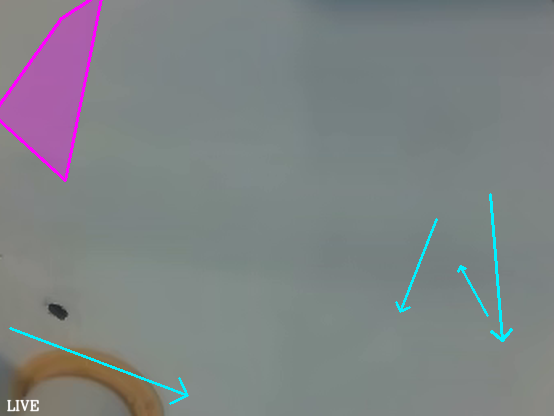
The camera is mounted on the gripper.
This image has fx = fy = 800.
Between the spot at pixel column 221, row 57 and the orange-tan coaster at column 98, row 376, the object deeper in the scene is the orange-tan coaster at column 98, row 376.
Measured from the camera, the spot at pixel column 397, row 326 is 35.6 cm away.
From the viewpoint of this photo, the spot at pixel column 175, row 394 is 39.7 cm away.
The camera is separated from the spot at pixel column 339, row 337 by 36.4 cm.
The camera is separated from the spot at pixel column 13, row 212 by 35.2 cm.
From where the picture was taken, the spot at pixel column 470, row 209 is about 32.0 cm away.
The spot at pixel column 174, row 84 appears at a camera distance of 31.0 cm.
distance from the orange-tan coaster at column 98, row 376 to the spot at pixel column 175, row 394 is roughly 3.9 cm
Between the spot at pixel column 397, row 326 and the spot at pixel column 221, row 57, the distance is 14.3 cm.
